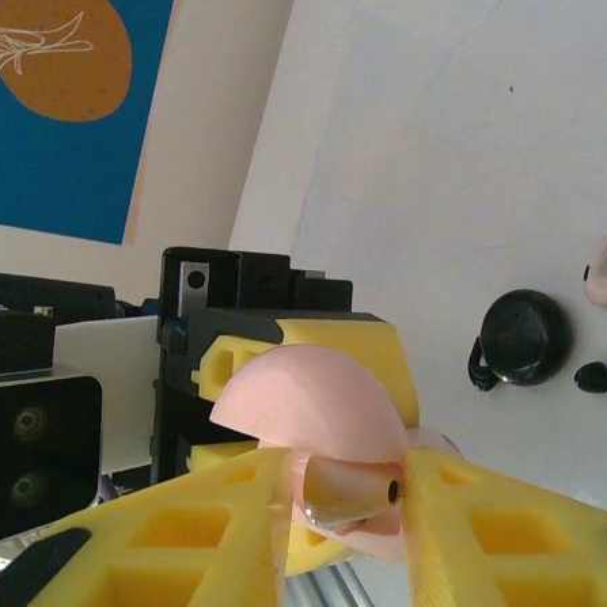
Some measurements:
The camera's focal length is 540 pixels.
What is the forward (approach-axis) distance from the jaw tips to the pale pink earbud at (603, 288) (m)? 0.144m.
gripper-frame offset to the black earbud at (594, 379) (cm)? Go 11.0cm right, 7.2cm down and 12.2cm forward.
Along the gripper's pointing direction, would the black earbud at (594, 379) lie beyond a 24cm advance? no
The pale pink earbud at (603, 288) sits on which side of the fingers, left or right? Right, as far as I can tell.
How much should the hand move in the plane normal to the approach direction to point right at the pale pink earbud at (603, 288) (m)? The gripper should go 0.116m right and 0.038m down.
